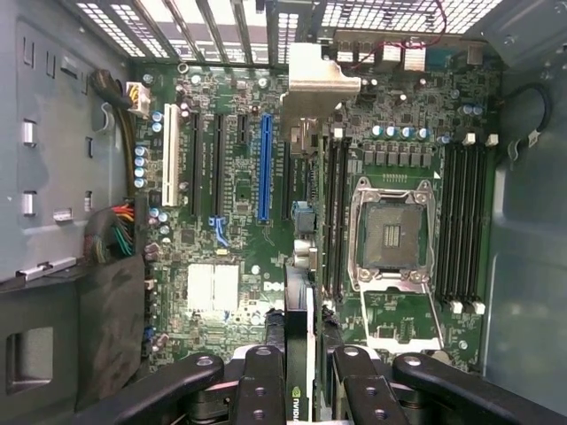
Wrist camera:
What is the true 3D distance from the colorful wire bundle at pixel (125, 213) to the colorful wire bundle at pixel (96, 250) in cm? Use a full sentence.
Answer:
The colorful wire bundle at pixel (96, 250) lies at a distance from the colorful wire bundle at pixel (125, 213) of about 4.5 cm.
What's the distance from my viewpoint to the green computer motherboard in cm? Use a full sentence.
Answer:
From where the picture was taken, the green computer motherboard is about 29.8 cm away.
